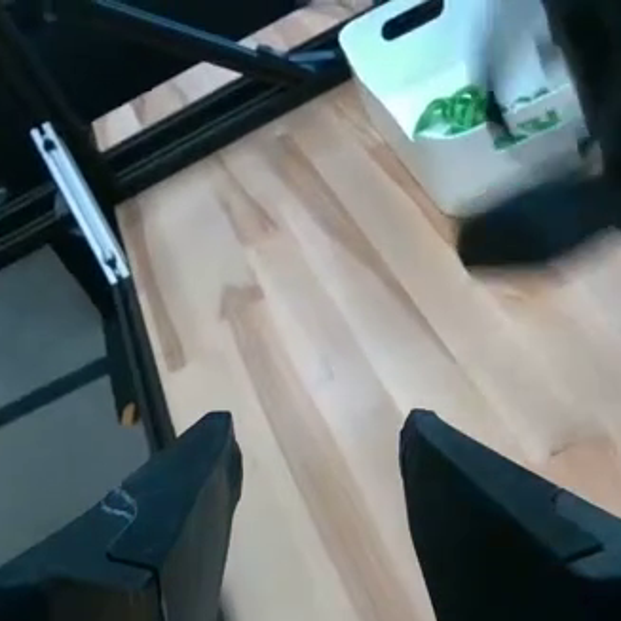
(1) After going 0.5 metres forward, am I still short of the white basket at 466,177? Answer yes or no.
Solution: No
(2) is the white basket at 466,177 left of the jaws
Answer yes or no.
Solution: No
